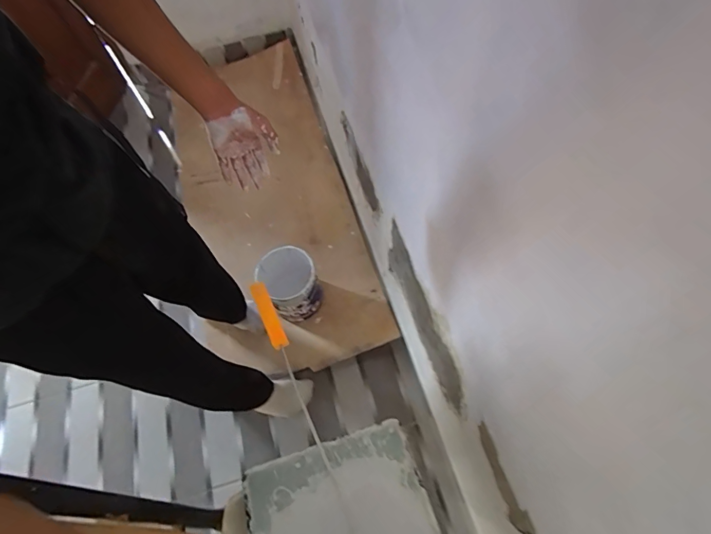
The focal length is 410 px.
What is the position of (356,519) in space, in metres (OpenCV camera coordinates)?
(0.002, 0.408, 0.658)

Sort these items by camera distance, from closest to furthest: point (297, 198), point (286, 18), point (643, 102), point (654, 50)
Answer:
point (654, 50) → point (643, 102) → point (297, 198) → point (286, 18)

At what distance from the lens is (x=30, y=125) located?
41.3cm

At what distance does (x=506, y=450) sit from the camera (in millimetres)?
624

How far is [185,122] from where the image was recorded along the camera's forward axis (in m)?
2.05

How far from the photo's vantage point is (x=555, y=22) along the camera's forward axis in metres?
0.27

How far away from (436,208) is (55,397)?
1457 mm

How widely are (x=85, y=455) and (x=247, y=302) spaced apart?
662mm

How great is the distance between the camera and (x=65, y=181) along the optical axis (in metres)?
0.48

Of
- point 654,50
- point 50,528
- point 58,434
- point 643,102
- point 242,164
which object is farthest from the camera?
point 58,434

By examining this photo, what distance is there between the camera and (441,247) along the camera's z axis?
64.0 cm

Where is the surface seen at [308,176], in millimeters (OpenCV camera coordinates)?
(-200, -387, 1734)

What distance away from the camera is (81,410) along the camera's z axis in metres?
1.32

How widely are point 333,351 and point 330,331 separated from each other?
75 mm

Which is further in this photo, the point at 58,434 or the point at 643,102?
the point at 58,434

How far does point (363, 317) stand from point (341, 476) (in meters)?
0.72

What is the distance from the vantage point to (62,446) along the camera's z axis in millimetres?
1281

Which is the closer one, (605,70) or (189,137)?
(605,70)

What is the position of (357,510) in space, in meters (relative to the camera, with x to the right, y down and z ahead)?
(0.003, 0.398, 0.666)

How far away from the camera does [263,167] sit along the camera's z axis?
2.408 feet

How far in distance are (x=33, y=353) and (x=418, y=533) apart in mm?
613

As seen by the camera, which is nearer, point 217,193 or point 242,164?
point 242,164

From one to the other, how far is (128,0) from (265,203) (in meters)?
1.21
